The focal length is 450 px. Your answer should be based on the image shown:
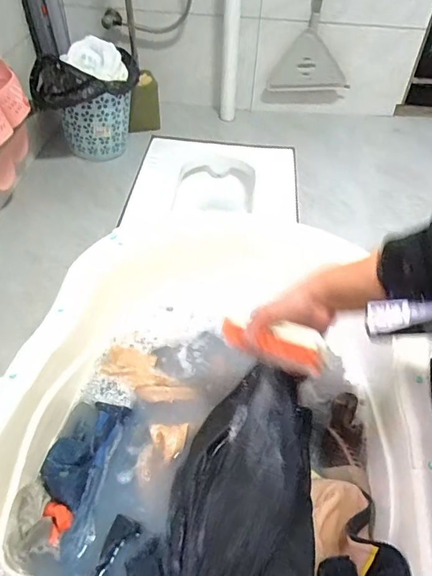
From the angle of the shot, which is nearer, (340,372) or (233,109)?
(340,372)

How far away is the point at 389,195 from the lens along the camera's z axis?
3.999 ft

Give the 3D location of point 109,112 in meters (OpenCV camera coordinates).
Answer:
(-0.275, -0.454, 1.173)

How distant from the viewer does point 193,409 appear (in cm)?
64.7

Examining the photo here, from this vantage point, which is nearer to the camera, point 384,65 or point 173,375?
point 173,375

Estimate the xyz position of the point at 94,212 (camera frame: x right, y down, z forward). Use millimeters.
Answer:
(-293, -183, 1097)

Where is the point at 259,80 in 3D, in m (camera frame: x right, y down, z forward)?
(0.141, -0.665, 1.451)

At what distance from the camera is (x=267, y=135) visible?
139.2 centimetres

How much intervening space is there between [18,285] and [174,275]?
38.9 cm

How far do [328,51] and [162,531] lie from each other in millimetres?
1351

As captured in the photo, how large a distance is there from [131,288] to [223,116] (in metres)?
1.009

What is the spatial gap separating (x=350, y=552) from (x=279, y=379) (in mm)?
198

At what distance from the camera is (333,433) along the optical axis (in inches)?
24.84

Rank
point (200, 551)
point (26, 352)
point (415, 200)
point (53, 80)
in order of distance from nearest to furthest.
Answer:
point (200, 551) → point (26, 352) → point (53, 80) → point (415, 200)

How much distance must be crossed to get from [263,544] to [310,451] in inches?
6.48

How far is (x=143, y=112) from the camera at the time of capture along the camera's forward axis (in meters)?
1.328

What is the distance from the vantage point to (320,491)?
1.809 feet

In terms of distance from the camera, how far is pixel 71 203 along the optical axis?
108.3 cm

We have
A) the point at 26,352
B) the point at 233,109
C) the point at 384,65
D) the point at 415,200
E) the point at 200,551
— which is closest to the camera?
the point at 200,551

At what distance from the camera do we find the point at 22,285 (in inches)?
37.71

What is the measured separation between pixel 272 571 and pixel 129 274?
462 mm

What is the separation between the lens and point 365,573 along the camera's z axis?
460mm

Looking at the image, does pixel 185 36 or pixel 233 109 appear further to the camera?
pixel 233 109
